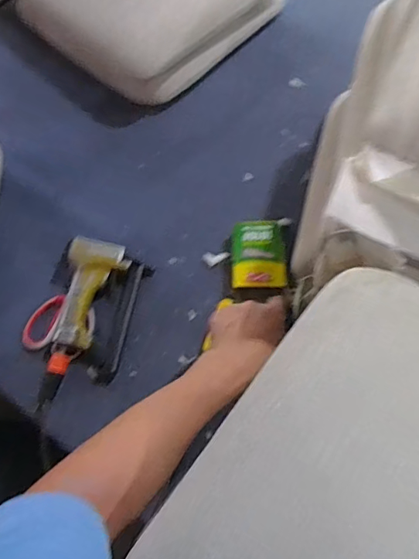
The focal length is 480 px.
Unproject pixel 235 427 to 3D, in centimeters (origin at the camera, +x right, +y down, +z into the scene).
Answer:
(2.4, 13.4, 43.9)

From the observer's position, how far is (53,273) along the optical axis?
2.585ft

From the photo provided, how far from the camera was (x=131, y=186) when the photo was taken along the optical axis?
2.842ft

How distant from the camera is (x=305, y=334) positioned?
1.511 feet

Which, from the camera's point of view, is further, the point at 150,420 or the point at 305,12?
the point at 305,12

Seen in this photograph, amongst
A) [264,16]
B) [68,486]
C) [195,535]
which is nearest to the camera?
[195,535]

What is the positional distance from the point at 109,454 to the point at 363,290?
0.971ft

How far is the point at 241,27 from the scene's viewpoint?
919mm

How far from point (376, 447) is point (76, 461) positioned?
27.6 centimetres

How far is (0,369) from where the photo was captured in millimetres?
706

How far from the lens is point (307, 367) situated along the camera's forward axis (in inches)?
17.35

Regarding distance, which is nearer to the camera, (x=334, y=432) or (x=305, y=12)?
(x=334, y=432)

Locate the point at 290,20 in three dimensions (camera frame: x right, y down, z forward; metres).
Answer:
(0.163, -0.524, 0.969)

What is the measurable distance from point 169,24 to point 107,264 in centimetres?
43.8

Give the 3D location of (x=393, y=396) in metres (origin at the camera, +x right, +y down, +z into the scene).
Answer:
(0.163, 0.103, 0.425)

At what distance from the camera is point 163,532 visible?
415mm

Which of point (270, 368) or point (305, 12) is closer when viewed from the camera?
point (270, 368)

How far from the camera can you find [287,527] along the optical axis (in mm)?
396

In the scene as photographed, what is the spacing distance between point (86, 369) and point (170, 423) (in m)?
0.240

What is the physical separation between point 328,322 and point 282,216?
1.194ft

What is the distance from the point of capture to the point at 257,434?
424 mm

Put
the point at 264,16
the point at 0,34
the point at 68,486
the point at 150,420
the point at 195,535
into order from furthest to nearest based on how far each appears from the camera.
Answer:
the point at 0,34, the point at 264,16, the point at 150,420, the point at 68,486, the point at 195,535

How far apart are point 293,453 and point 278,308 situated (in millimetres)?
211
